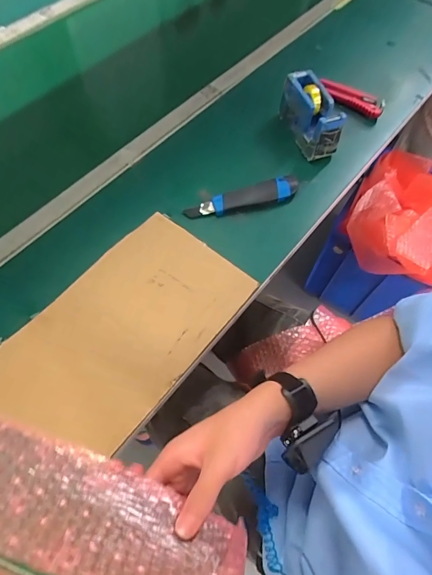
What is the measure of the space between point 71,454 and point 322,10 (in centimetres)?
100.5

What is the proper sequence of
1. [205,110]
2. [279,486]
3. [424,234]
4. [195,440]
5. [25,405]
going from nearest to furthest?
[195,440] → [25,405] → [279,486] → [205,110] → [424,234]

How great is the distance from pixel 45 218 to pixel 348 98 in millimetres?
580

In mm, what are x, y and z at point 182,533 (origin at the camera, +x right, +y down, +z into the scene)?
(-26, 195, 290)

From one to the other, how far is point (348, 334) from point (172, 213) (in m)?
0.450

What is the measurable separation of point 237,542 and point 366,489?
137mm

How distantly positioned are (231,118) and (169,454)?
657 millimetres

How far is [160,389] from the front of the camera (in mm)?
440

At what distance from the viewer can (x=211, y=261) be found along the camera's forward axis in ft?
1.698

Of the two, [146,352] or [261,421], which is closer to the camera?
[261,421]

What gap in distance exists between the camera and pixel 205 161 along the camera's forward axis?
2.522 feet

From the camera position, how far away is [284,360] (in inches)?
22.97

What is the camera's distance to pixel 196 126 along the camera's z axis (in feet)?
2.292

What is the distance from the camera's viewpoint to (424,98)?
737 mm

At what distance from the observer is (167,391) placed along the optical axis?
0.439 metres

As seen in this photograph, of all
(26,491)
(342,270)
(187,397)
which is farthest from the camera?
(342,270)

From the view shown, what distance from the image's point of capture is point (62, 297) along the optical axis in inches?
19.21

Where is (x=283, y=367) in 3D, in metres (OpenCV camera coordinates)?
(0.107, 0.128, 0.582)

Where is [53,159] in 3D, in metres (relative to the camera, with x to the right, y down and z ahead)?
(-0.813, -0.641, 1.828)

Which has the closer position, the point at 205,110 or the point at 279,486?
the point at 279,486

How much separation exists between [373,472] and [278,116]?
1.915 feet

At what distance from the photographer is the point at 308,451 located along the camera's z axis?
1.216 feet

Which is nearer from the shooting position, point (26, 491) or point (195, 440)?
point (26, 491)
